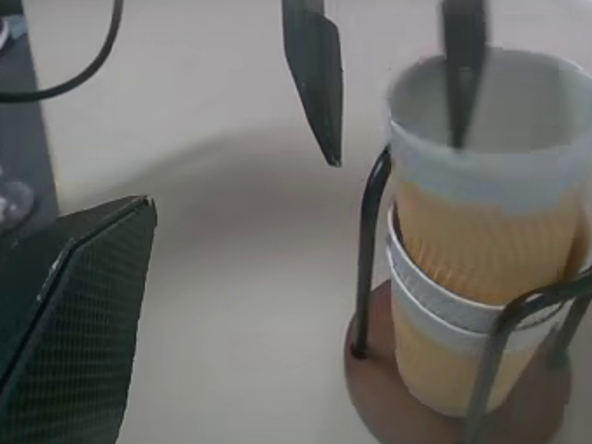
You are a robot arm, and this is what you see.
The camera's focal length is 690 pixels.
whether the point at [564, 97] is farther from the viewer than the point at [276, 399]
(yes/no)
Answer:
No.
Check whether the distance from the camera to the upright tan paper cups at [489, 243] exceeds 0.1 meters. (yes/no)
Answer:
Yes.
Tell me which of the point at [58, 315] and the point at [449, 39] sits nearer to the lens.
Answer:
point at [58, 315]
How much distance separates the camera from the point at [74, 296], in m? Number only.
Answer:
0.07
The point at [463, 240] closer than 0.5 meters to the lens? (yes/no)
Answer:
Yes.
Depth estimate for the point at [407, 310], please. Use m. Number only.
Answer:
0.26
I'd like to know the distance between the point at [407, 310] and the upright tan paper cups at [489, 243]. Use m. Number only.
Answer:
0.06
